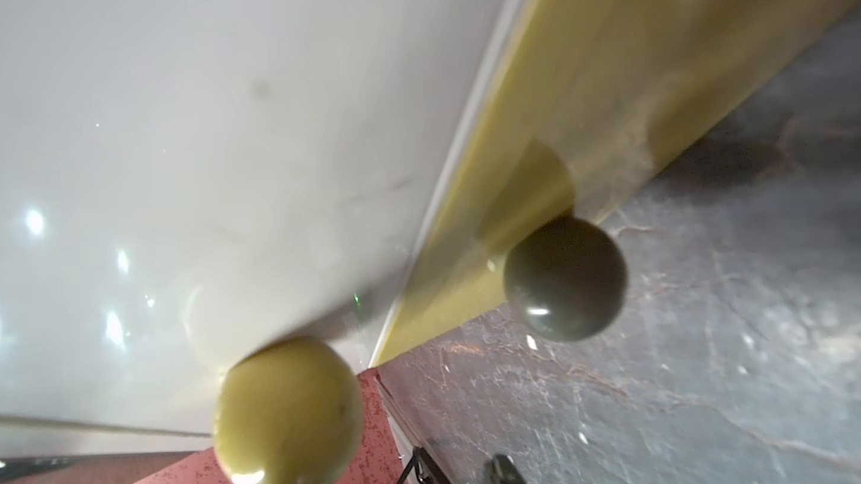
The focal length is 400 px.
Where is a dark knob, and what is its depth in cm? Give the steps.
Pixel: (565, 269)
Edges: (522, 317), (615, 244)
Span in the image = √((615 − 522)² + (317 − 244)²) = 118 px
Physical span ≈ 2.6 cm
Distance from the camera = focal length × physical span ÷ span in the image = 400 × 2.6 ÷ 118 = 8.8 cm
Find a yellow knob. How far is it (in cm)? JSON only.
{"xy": [291, 405], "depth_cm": 7.0}
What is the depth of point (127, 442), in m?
0.105
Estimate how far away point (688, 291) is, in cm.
10.9
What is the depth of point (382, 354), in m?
0.153
